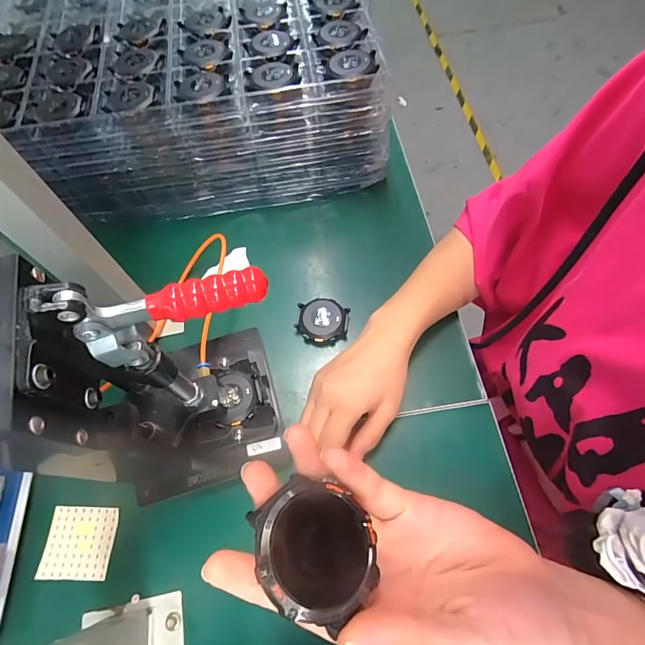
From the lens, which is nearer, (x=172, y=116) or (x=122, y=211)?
(x=172, y=116)

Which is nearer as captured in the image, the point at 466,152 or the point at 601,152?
the point at 601,152

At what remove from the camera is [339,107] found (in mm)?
397

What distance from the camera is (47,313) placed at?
0.553ft

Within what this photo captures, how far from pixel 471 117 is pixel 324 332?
154.2 cm

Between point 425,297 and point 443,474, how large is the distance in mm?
160

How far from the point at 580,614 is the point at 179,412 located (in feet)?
0.93

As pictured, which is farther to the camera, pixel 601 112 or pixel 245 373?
pixel 245 373

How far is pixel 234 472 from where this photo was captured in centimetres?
34.5

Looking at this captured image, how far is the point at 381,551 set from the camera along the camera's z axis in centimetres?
17.7

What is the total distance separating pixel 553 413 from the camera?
1.020 ft

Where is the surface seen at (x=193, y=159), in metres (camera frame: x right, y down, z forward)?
(-0.138, -0.175, 0.423)

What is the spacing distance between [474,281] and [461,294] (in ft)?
0.06

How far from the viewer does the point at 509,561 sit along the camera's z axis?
0.18 m

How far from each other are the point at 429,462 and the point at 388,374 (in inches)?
3.43

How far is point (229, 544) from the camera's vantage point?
335 millimetres

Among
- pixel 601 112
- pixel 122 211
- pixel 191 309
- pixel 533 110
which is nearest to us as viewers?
pixel 191 309

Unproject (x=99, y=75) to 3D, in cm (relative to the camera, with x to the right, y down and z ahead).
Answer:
(-22.7, -25.0, 39.9)

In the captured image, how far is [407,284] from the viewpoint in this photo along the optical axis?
0.39 meters

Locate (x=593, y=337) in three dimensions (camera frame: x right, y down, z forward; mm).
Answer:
(184, 10, 267)

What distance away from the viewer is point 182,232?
509 mm

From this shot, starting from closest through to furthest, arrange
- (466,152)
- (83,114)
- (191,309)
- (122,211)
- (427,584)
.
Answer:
(427,584), (191,309), (83,114), (122,211), (466,152)

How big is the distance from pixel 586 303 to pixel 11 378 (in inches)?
13.49
